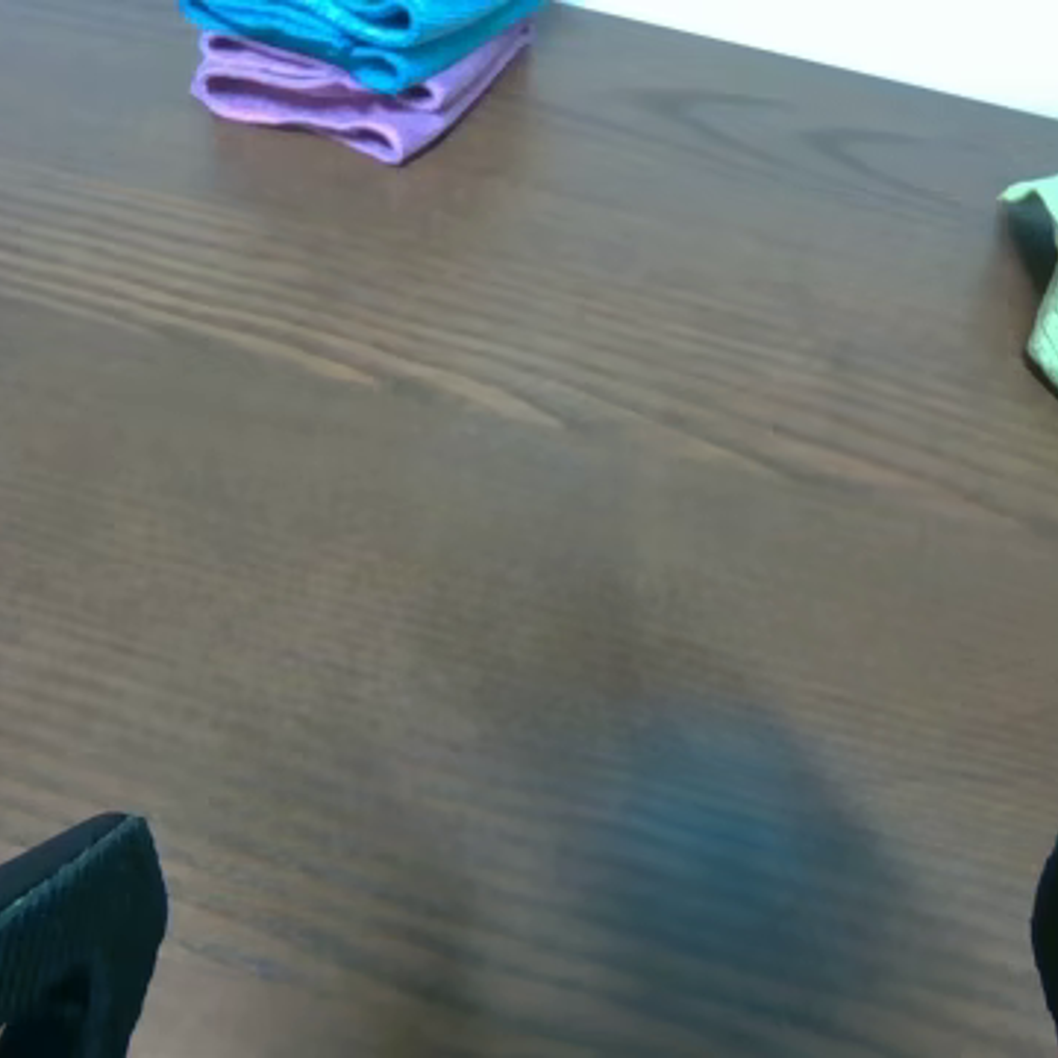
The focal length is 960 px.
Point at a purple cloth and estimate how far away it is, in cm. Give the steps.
Location: (263, 86)
Endpoints: (201, 102), (483, 91)
Apparent size = √((483 − 201)² + (102 − 91)²) = 282 px
Real size ≈ 12.5 cm
Distance = focal length × real size / apparent size = 960 × 12.5 / 282 = 42.6 cm
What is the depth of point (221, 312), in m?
0.332
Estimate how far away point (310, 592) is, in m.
0.262
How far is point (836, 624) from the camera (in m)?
0.283
